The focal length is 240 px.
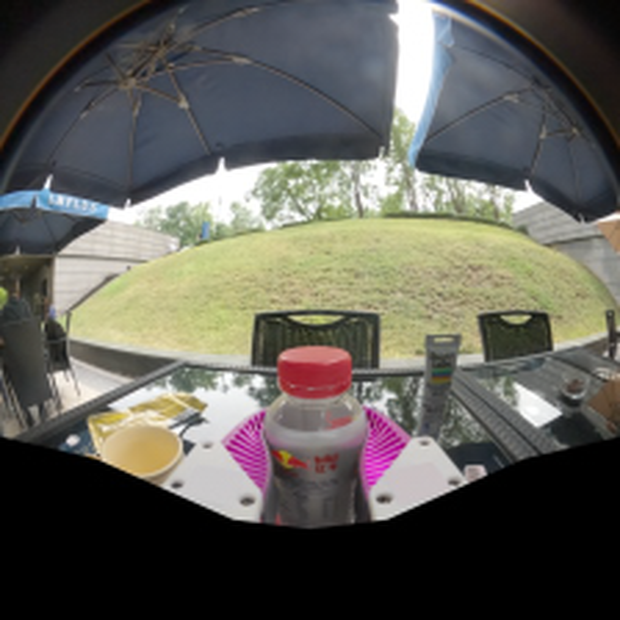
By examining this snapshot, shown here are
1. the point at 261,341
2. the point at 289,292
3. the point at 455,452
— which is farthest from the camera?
the point at 289,292

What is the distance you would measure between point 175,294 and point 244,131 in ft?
10.613

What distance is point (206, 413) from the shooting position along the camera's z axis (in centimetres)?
39.8

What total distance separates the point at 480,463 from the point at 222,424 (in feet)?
1.335

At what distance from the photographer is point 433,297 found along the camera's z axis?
2988mm

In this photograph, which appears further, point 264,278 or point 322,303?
point 264,278

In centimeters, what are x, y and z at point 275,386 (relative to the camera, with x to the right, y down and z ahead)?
(-8.4, 18.4, 55.7)

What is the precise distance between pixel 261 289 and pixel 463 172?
301.3 cm

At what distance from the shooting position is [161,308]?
11.762ft

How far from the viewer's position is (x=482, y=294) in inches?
113.46

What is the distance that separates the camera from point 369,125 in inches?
49.66

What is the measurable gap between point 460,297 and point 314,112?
115.16 inches

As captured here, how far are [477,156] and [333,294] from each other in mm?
2494

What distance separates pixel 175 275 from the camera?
412.6 cm

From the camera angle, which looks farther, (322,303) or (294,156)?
(322,303)

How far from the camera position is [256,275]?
3.771 metres

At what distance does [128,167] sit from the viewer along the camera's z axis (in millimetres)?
1425

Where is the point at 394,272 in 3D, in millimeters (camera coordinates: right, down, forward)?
(1227, -539, 3373)

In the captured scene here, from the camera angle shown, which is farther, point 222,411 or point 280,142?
point 280,142

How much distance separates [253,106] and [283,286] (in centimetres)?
260.0

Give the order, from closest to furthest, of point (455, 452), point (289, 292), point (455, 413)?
1. point (455, 452)
2. point (455, 413)
3. point (289, 292)

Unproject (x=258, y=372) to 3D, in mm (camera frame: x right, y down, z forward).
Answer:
(-145, 177, 657)

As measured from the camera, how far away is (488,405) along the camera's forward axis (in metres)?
0.339
